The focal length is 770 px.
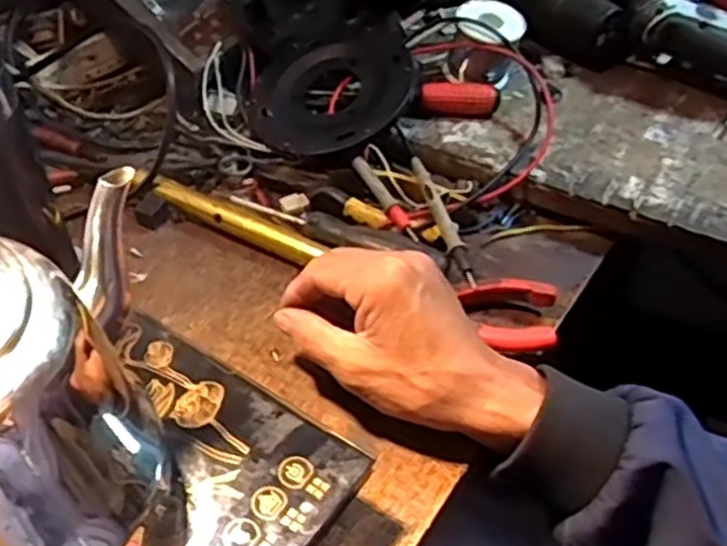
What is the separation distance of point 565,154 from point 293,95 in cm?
20.6

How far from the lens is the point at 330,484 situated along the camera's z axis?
0.361 metres

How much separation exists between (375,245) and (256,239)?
8.5 cm

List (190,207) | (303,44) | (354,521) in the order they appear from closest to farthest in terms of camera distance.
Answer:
(354,521), (190,207), (303,44)

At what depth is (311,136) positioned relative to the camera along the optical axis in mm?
566

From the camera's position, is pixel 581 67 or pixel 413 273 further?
pixel 581 67

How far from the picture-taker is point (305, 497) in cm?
35.7

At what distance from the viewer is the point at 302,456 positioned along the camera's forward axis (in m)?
0.370

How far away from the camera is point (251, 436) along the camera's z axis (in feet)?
1.238

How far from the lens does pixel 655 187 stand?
1.771 ft

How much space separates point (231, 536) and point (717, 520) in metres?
0.228

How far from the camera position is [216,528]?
343mm

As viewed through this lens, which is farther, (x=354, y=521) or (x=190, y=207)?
(x=190, y=207)

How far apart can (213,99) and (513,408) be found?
0.364 meters

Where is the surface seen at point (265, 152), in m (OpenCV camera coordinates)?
(-0.073, -0.090, 0.575)

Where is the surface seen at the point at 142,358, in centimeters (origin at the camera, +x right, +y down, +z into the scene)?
(-11.9, 4.6, 41.0)

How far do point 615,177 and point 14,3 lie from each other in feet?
1.776

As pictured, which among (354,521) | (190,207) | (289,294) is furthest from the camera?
(190,207)

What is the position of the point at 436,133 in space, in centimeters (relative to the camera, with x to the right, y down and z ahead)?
(5.4, -10.4, 58.5)

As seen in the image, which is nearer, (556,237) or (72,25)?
(556,237)

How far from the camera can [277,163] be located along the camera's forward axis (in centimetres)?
57.4

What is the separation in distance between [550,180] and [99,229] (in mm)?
340

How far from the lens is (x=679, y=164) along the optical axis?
557mm
